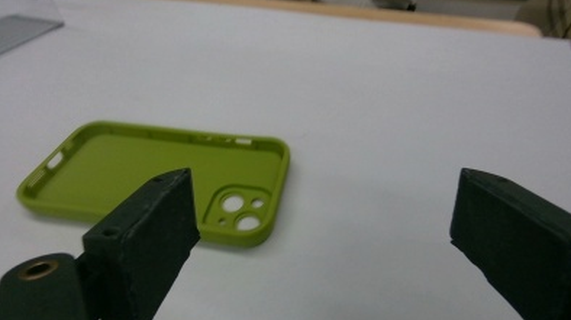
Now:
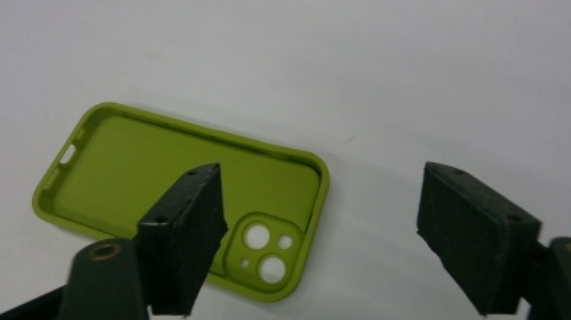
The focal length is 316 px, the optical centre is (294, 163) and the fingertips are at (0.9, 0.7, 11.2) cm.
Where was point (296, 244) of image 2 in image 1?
[266, 203]
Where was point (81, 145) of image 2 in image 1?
[68, 155]
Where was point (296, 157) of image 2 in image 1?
[263, 144]
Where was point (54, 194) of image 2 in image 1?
[37, 190]
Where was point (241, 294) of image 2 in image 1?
[219, 243]
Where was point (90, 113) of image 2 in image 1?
[80, 130]
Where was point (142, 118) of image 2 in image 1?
[127, 130]
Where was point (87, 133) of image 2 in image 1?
[75, 146]
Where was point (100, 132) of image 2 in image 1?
[88, 145]
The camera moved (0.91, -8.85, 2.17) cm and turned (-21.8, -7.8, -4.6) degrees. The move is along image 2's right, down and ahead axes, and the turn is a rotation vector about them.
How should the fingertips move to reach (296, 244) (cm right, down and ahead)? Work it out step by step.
Same point in image 1: (266, 203)
Lens distortion: small
Without the rotation = (266, 203) rotated by (21.8, 7.8, 4.6) degrees = (311, 80)
Disparity in y = 80 - 244 = -164 px
Pixels from centre = 80 - 163 = -83 px
Depth = (focal length * move down - pixels from centre * move ahead) / disparity = (316 * (-8.85) - (-83) * 2.17) / (-164) = (-2796.6 - (-180.11)) / (-164) = -2616.49 / (-164) = 16.0 cm
Right of the camera = (x - centre x) * depth / focal length = (296 - 294) * 16.0 / 316 = 0.1 cm
Down from the camera = (y - centre y) * depth / focal length = (244 - 163) * 16.0 / 316 = 4.1 cm
Offset = (right, down, depth) - fingertips = (0.1, 4.1, 16.0) - (0.9, 0.7, 11.2) = (-0.8, 3.4, 4.8) cm
Between the fingers? no
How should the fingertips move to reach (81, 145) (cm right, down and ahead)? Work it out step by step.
Same point in image 1: (68, 155)
Lens distortion: small
Without the rotation = (68, 155) rotated by (21.8, 7.8, 4.6) degrees = (117, 16)
Disparity in y = 16 - 145 = -129 px
Pixels from centre = 16 - 163 = -147 px
Depth = (focal length * move down - pixels from centre * move ahead) / disparity = (316 * (-8.85) - (-147) * 2.17) / (-129) = (-2796.6 - (-318.99)) / (-129) = -2477.61 / (-129) = 19.2 cm
Right of the camera ≈ -13.1 cm
Down from the camera ≈ -1.1 cm
Offset = (right, down, depth) - fingertips = (-13.1, -1.1, 19.2) - (0.9, 0.7, 11.2) = (-14.0, -1.8, 8.0) cm
Between the fingers? no
